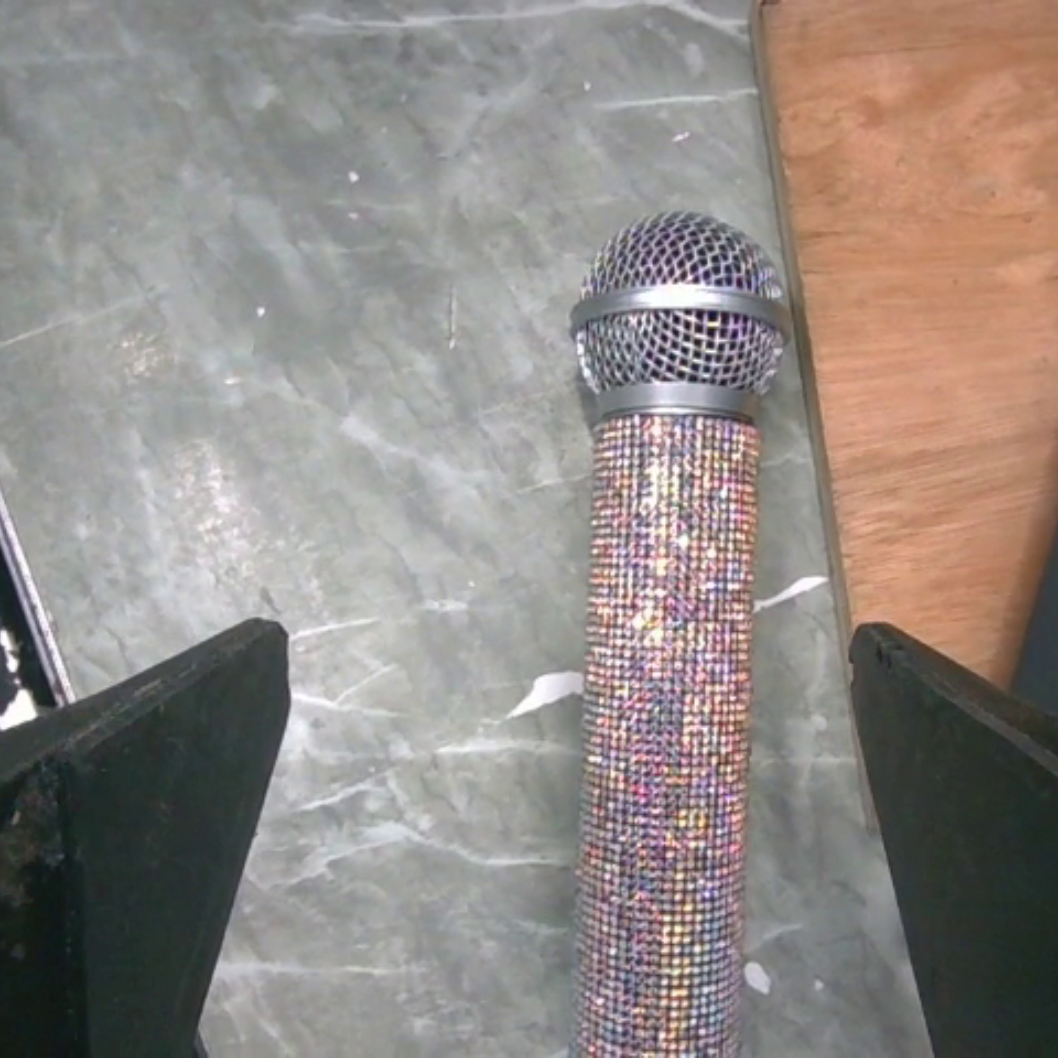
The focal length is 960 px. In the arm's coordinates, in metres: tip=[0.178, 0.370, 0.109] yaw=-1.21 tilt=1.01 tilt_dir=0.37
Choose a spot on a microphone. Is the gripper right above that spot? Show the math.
Microphone: pixel (677, 318)
Going straight down, the gripper lands at: (581, 648)
Error right in the picture ≈ 0.021 m
Error up in the picture ≈ 0.069 m
Picture right, in the arm's axes = (cos(yaw), sin(yaw)) = (cos(-1.21), sin(-1.21)) = (0.353, -0.936)
Picture up, in the arm's axes = (-sin(yaw), cos(yaw)) = (0.936, 0.353)
Move = error right * picture right + error up * picture up = 0.021 * (0.353, -0.936) + 0.069 * (0.936, 0.353) = (0.072, 0.005) m
Target = tip + move = (0.178, 0.370) + (0.072, 0.005) = (0.250, 0.375) m
Length of the move = sqrt(0.072^2 + 0.005^2) = 0.072 m
Lined up (within 0.02 m)? 0.072 >= 0.02, so no
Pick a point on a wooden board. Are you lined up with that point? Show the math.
Wooden board: pixel (964, 115)
Going straight down, the gripper lands at: (581, 648)
Error right in the picture ≈ 0.098 m
Error up in the picture ≈ 0.138 m
Picture right, in the arm's axes = (cos(yaw), sin(yaw)) = (cos(-1.21), sin(-1.21)) = (0.353, -0.936)
Picture up, in the arm's axes = (-sin(yaw), cos(yaw)) = (0.936, 0.353)
Move = error right * picture right + error up * picture up = 0.098 * (0.353, -0.936) + 0.138 * (0.936, 0.353) = (0.164, -0.043) m
Target = tip + move = (0.178, 0.370) + (0.164, -0.043) = (0.342, 0.327) m
Length of the move = sqrt(0.164^2 + (-0.043)^2) = 0.170 m
Lined up (within 0.02 m)? 0.170 >= 0.02, so no
